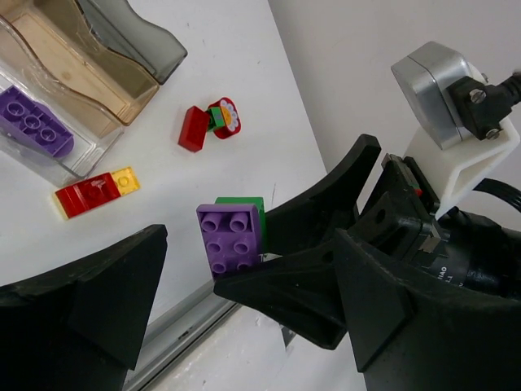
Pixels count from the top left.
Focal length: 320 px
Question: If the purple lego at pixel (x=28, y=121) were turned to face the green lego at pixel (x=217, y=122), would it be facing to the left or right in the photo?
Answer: right

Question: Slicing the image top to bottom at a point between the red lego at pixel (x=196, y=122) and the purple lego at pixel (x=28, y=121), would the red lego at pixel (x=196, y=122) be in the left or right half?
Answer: right

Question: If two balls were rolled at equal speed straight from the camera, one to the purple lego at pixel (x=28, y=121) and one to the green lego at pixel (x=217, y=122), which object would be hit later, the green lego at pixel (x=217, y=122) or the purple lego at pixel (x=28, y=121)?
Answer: the green lego

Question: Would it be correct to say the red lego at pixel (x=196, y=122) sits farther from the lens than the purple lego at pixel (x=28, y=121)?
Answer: yes

